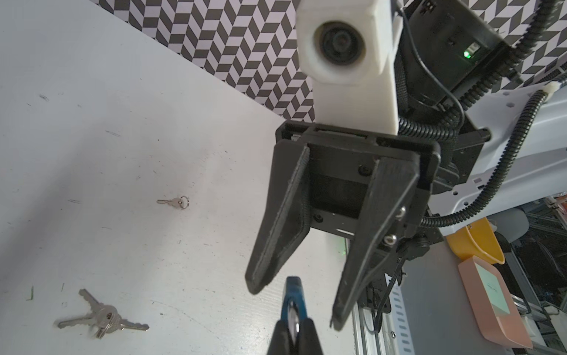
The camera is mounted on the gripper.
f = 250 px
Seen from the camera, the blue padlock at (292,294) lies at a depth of 100 mm.
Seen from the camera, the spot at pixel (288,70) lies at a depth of 563 mm.
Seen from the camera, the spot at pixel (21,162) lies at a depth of 254 mm.
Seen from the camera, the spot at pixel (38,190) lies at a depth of 248 mm.
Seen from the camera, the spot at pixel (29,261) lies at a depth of 217 mm.
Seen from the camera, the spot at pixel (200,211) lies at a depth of 329 mm.
